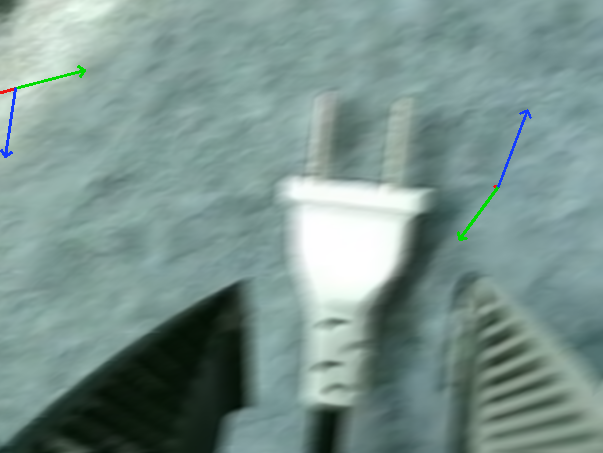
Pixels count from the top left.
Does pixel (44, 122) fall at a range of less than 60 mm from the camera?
No.
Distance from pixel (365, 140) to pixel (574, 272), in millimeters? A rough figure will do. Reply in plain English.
About 44 mm.
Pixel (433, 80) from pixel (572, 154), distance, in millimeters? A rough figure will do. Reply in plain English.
~28 mm
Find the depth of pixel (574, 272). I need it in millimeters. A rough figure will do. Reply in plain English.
Pixel (574, 272) sits about 144 mm away.
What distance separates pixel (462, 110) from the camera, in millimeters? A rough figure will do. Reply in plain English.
I'd estimate 140 mm.
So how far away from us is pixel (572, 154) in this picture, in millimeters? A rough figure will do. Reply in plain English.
It's roughly 140 mm from the lens.
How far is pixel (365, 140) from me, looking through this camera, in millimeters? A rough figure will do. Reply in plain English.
141 mm.
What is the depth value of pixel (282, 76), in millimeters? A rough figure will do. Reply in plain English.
Looks like 140 mm.
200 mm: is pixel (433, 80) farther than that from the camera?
No.
